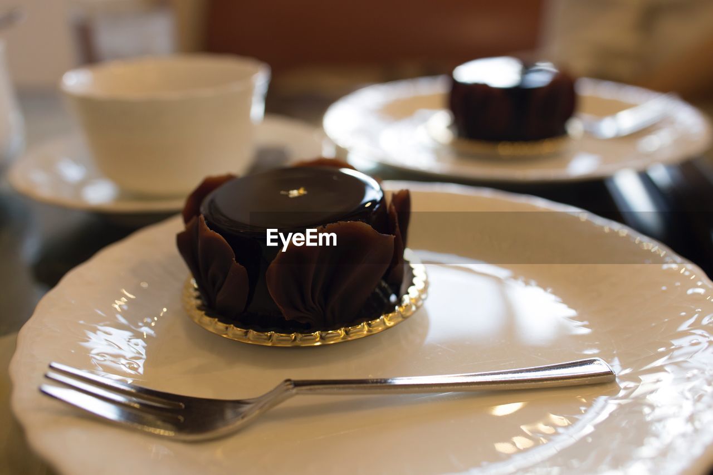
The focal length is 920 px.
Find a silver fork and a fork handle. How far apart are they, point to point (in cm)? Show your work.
Silver fork: pixel (241, 414), depth ≈ 24.6 cm
Fork handle: pixel (468, 381), depth ≈ 25.5 cm
Gap in the image plane ≈ 6.2 cm
Depth gap = 25.5 − 24.6 = 0.9 cm
Total distance = √(gap in the image plane² + depth gap²) = √(6.2² + 0.9²) = 6.3 cm
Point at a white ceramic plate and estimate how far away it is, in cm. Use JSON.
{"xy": [102, 195], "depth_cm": 39.6}
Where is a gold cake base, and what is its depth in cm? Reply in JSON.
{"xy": [315, 337], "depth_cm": 27.5}
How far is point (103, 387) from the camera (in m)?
0.25
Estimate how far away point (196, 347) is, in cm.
27.9
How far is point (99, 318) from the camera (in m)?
0.28
